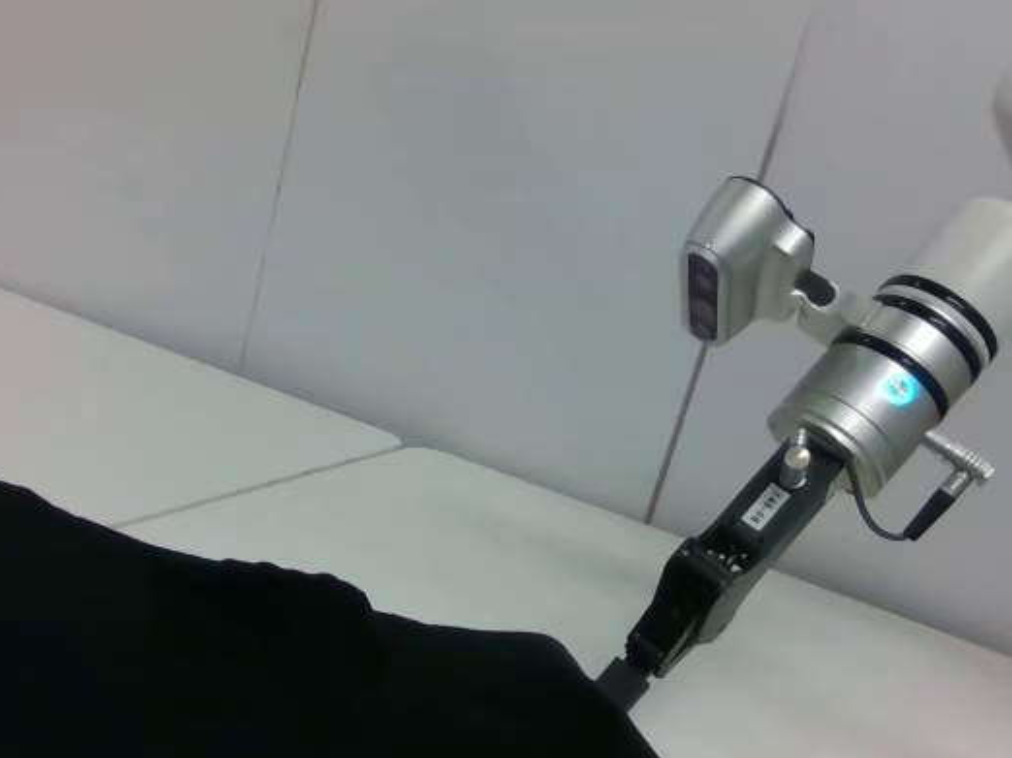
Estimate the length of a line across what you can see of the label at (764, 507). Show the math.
Physical size ≈ 2.2 cm
Opposite edges: (750, 526), (780, 488)
Apparent size = √((780 − 750)² + (526 − 488)²) = 48 px
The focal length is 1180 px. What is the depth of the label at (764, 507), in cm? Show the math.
Depth = focal length × physical size / apparent size = 1180 × 2.2 / 48 = 54.1 cm
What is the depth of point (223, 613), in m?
0.532
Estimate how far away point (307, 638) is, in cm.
52.0
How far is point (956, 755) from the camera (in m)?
0.605
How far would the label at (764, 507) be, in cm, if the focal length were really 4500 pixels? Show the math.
Depth = focal length × physical size / apparent size = 4500 × 2.2 / 48 = 206.2 cm
